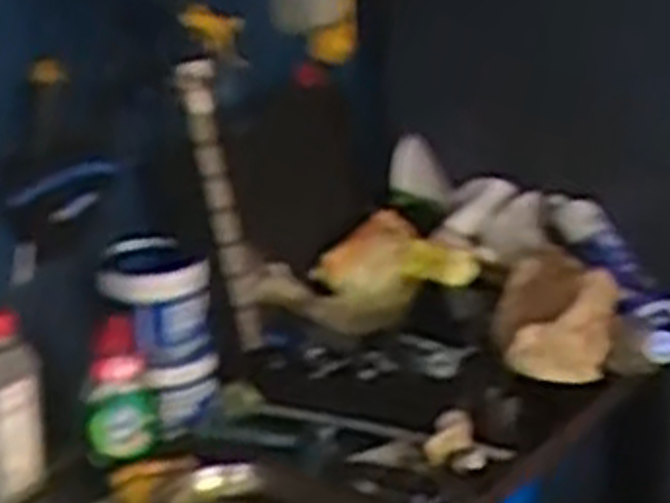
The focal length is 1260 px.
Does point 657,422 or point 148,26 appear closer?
point 148,26

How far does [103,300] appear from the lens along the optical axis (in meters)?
1.190

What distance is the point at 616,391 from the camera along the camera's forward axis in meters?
1.272

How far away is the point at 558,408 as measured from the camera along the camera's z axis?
1270 millimetres

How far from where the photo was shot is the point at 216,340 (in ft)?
4.173

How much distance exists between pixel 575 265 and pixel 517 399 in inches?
8.95

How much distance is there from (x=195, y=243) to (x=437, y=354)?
10.69 inches

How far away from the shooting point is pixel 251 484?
1.101 metres

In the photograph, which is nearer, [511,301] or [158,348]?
[158,348]

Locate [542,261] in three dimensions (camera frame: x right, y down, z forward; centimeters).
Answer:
(23.2, 1.1, 140.8)

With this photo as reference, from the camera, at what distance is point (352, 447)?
1.207 metres

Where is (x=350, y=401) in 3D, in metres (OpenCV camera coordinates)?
(0.016, 0.150, 1.257)

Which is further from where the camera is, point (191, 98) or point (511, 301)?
point (511, 301)

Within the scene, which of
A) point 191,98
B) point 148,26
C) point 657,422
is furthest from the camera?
point 657,422

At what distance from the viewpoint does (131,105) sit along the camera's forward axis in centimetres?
115.3

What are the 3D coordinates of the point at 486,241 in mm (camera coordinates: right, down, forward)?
(180, -11, 1503)

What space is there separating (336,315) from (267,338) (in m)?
0.168

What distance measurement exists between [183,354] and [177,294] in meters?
0.069

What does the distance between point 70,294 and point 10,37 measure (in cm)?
24.8

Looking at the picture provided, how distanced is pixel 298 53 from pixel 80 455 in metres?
0.503

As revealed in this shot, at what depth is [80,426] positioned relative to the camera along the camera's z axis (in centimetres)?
117.4

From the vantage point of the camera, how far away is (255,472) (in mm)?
1111

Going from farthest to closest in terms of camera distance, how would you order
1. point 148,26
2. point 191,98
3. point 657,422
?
point 657,422
point 191,98
point 148,26
